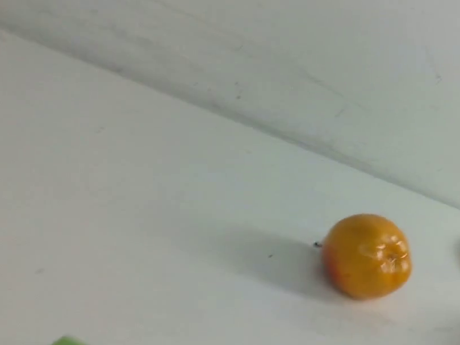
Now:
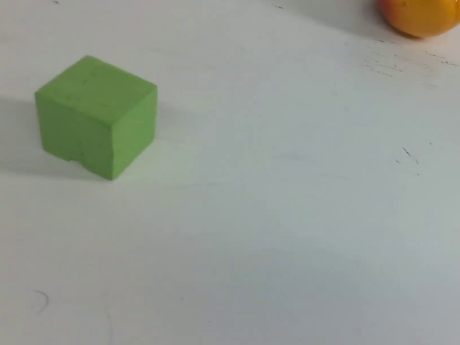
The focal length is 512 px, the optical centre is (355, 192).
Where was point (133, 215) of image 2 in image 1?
out of view
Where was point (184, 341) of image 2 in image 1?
out of view
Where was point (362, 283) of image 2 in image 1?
out of view
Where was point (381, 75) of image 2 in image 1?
[326, 336]
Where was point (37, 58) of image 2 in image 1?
[16, 324]
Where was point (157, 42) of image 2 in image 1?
[127, 307]
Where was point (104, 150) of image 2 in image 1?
out of view
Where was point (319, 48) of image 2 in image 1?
[272, 309]
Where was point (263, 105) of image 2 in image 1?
out of view
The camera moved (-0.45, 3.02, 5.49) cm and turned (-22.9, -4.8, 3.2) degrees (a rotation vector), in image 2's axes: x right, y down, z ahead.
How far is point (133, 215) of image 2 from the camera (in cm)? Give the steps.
Same point in image 1: out of view, so can't triangulate
Estimated depth ~ 22.3 cm
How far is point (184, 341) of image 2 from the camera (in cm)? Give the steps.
Same point in image 1: out of view, so can't triangulate
Estimated depth ~ 19.4 cm
